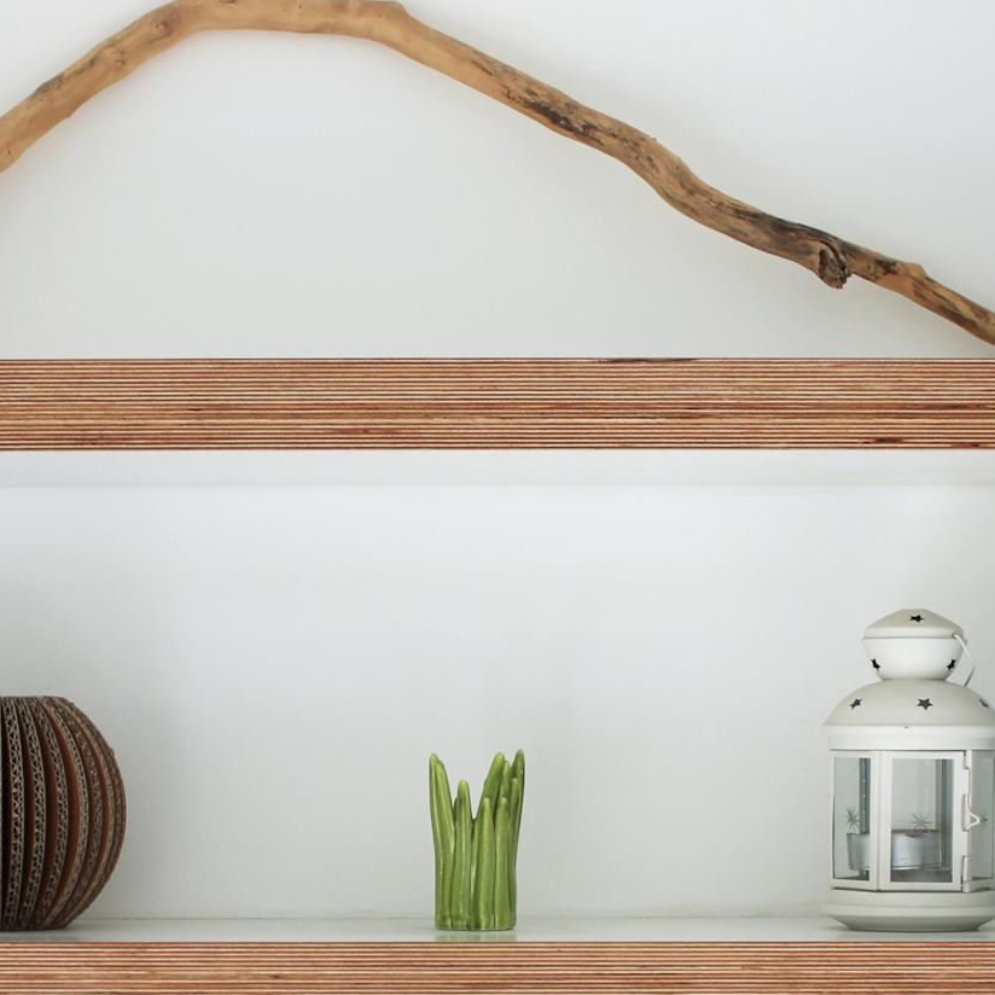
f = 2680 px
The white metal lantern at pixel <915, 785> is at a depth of 175 cm.
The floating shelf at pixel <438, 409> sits 168 cm from the camera.
